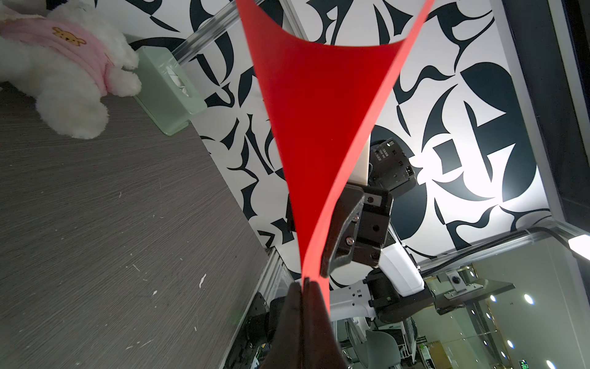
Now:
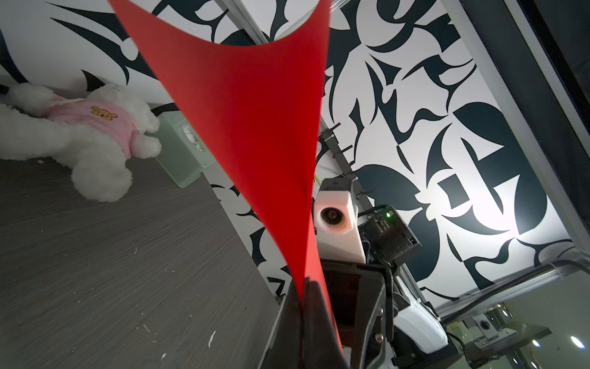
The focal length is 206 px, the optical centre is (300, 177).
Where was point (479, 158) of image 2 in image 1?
[479, 124]
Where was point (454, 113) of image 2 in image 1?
[462, 73]
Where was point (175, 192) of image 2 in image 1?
[161, 139]
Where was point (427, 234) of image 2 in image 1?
[416, 196]
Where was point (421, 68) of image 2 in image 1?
[434, 18]
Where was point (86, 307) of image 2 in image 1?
[70, 244]
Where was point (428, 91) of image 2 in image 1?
[437, 46]
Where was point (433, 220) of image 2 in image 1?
[423, 184]
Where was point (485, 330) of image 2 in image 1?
[455, 284]
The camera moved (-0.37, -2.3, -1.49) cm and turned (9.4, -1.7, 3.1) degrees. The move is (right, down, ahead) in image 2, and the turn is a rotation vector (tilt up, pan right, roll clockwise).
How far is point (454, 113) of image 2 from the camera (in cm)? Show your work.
In image 1: (462, 73)
Lens distortion: small, but non-square pixels can throw off triangulation
Depth ≈ 66.2 cm
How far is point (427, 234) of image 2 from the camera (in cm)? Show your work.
In image 1: (416, 196)
Lens distortion: small
With the camera's turn undone = (416, 196) rotated by (-9.4, 1.7, -3.1) degrees = (429, 225)
Parallax in y = 225 − 234 = -9 px, too small to triangulate
Depth ≈ 70.5 cm
